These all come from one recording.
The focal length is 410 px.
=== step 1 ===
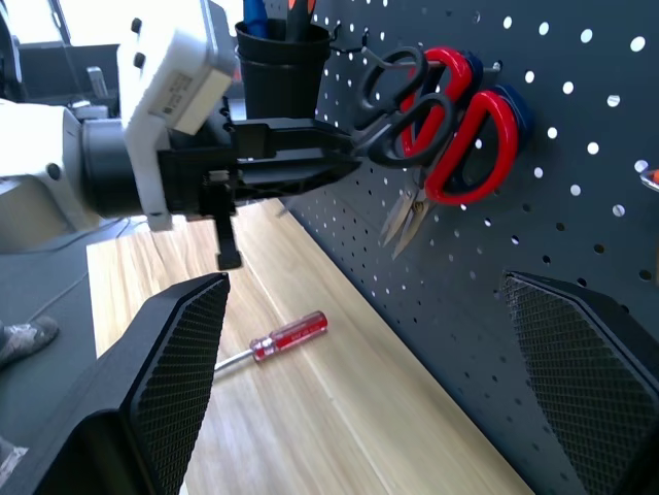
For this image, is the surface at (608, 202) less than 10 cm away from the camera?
no
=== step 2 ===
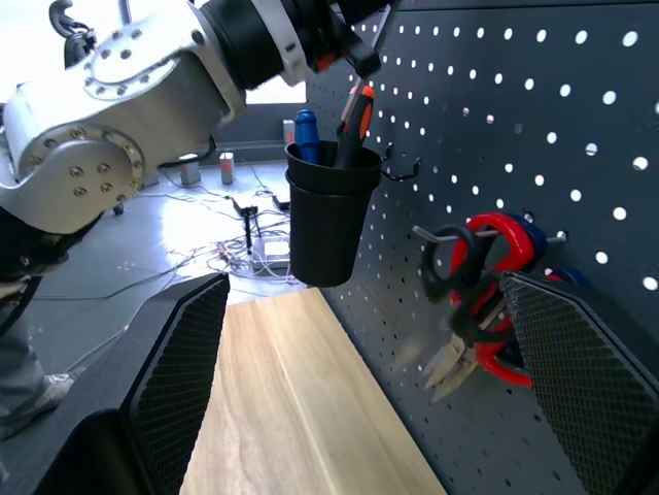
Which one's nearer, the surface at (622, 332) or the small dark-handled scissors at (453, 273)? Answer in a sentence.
The surface at (622, 332) is closer to the camera.
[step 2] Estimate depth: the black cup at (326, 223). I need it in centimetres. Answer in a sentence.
I'd say 32.7 cm.
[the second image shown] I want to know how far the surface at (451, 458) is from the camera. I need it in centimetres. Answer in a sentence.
It's roughly 35.4 cm from the lens.
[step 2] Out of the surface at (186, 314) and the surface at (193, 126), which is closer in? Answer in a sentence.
The surface at (186, 314) is nearer.
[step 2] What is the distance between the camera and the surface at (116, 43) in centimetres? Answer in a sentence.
That's 19.1 cm.
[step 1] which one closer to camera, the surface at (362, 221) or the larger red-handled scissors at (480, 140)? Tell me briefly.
Looks like the larger red-handled scissors at (480, 140).
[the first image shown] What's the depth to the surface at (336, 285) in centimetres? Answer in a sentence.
The surface at (336, 285) sits about 49.4 cm away.
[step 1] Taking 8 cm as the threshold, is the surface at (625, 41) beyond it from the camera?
yes
